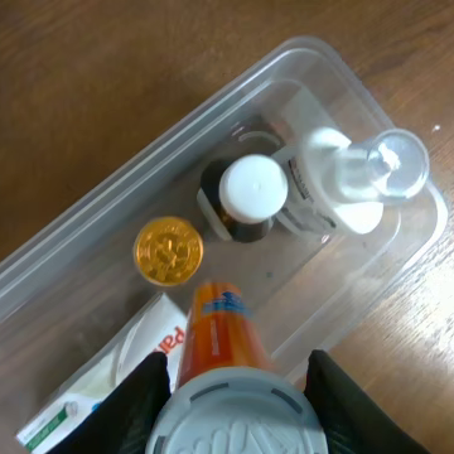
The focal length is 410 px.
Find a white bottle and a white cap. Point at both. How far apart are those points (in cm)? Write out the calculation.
White bottle: pixel (351, 177), depth ≈ 18.6 cm
White cap: pixel (254, 187), depth ≈ 18.5 cm
Difference across the image ≈ 4.4 cm
Depth difference = 18.6 - 18.5 = 0.1 cm
Distance = √(difference across the image² + depth difference²) = √(4.4² + 0.1²) = 4.4 cm
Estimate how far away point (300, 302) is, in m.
0.310
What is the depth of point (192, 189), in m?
0.298
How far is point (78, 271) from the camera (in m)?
0.282
